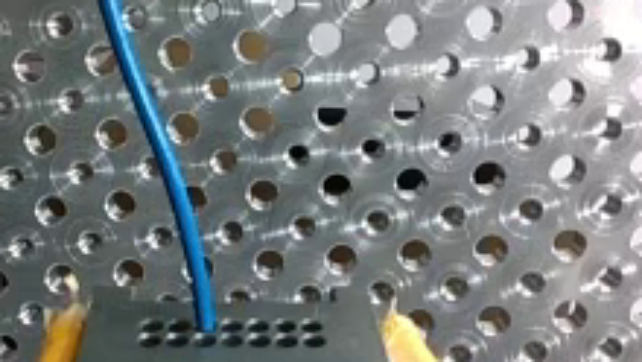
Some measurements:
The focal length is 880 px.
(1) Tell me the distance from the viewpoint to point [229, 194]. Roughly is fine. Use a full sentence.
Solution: From where the picture was taken, point [229, 194] is about 0.24 m away.
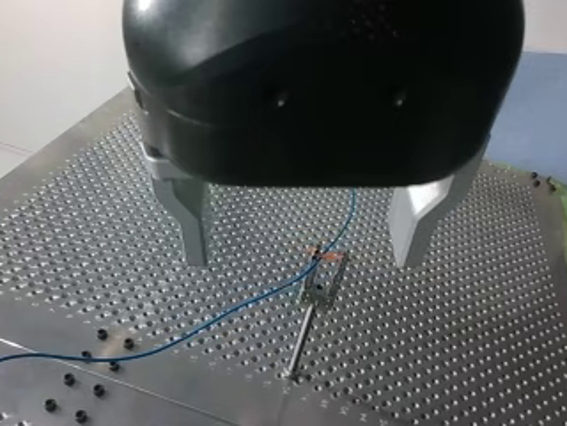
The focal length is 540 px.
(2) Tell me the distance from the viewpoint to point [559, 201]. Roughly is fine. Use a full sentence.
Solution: From where the picture was taken, point [559, 201] is about 0.97 m away.
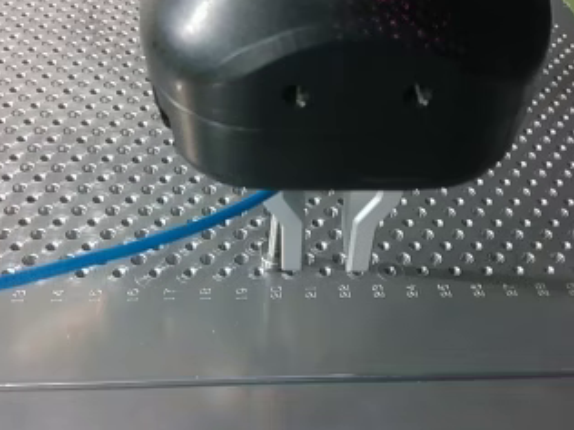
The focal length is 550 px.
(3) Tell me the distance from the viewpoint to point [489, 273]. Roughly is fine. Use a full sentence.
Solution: From where the picture was taken, point [489, 273] is about 0.34 m away.
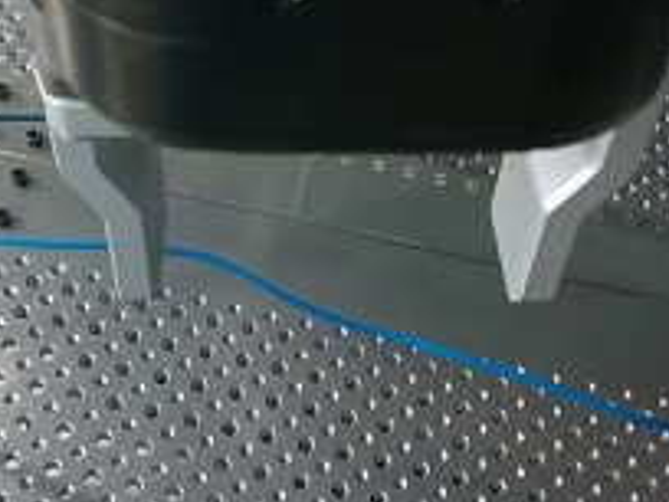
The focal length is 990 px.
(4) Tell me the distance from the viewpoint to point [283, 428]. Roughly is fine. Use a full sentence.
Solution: From where the picture was taken, point [283, 428] is about 0.51 m away.
